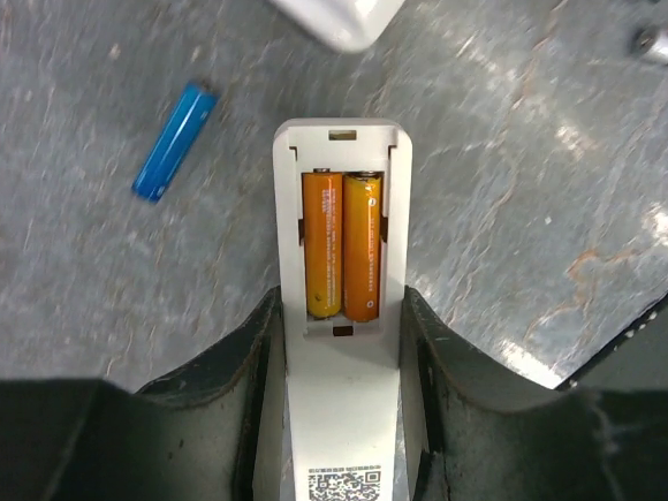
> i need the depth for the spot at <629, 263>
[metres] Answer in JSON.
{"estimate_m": 0.173}
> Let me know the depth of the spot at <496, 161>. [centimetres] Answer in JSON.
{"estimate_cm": 15.9}
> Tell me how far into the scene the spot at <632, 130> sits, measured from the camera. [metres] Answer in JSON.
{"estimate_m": 0.154}
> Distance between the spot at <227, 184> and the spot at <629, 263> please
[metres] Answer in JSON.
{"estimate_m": 0.159}
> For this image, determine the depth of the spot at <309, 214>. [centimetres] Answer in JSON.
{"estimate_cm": 12.1}
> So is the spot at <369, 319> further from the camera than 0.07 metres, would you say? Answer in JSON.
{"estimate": true}
